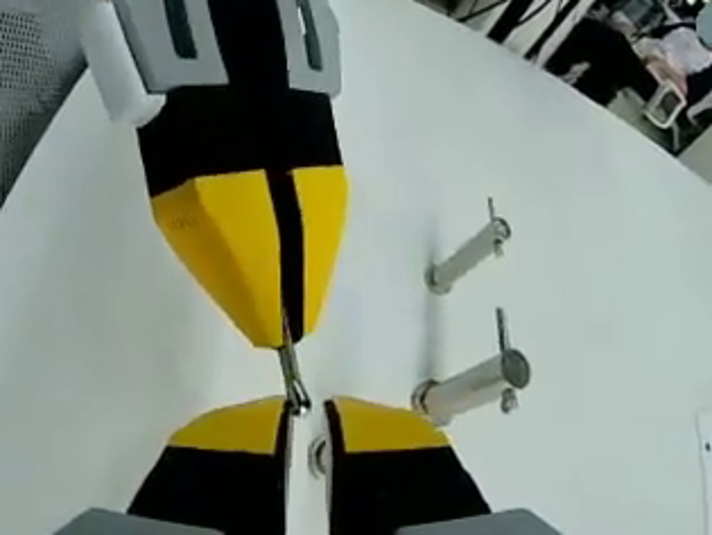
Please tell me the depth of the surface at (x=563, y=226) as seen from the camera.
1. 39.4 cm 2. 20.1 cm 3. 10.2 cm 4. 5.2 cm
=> 1. 39.4 cm
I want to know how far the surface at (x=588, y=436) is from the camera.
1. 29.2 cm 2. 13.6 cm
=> 1. 29.2 cm
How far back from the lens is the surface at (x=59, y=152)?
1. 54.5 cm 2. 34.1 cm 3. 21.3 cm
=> 3. 21.3 cm
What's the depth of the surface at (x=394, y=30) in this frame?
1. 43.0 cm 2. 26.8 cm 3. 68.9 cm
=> 1. 43.0 cm
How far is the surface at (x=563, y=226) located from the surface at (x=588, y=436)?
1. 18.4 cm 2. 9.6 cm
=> 1. 18.4 cm
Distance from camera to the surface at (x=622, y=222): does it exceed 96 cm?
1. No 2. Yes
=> 1. No
